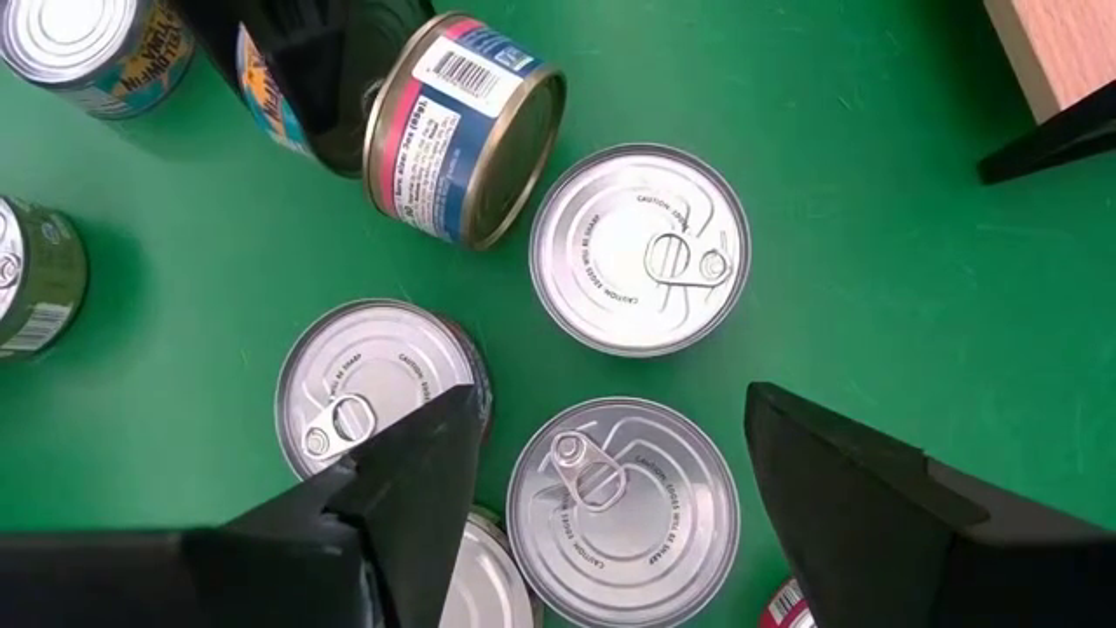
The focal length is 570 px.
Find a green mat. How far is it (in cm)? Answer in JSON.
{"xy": [837, 227], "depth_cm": 24.4}
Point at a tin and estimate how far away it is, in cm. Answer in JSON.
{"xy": [623, 492], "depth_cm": 21.1}
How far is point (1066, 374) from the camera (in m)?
0.223
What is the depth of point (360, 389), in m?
0.233
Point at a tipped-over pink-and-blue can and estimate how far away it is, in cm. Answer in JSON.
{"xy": [457, 129], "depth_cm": 18.7}
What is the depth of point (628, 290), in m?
0.222
